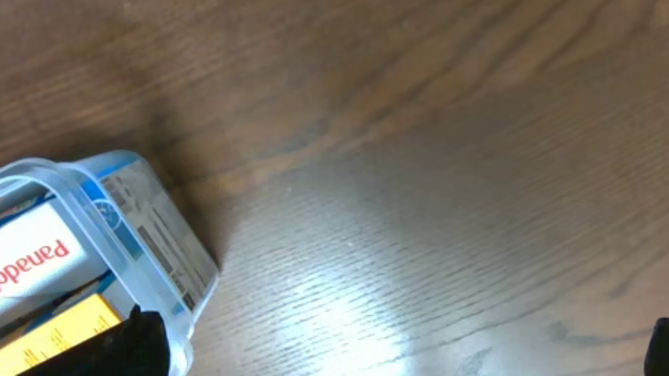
- 20 cm forward along the gripper axis — would that still leave it short of the yellow box at (90, 318)? Write 1 for yes and 0 for no.
- 0
- Sideways move to line up with the yellow box at (90, 318), please. A rough figure will do.
- 16 cm to the left.
